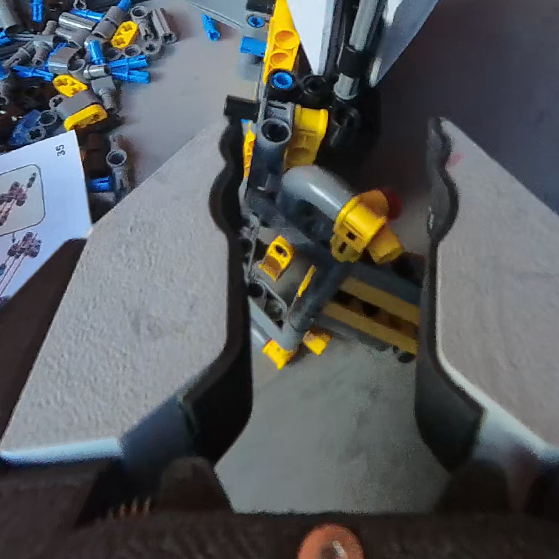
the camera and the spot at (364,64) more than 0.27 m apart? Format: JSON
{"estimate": false}
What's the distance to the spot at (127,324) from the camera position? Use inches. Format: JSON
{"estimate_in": 3.3}
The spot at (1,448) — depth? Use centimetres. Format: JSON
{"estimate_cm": 7.1}
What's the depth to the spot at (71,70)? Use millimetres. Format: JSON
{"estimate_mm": 221}
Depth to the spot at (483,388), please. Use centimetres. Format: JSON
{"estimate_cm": 7.0}
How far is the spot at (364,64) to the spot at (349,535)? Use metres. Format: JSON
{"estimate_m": 0.103}
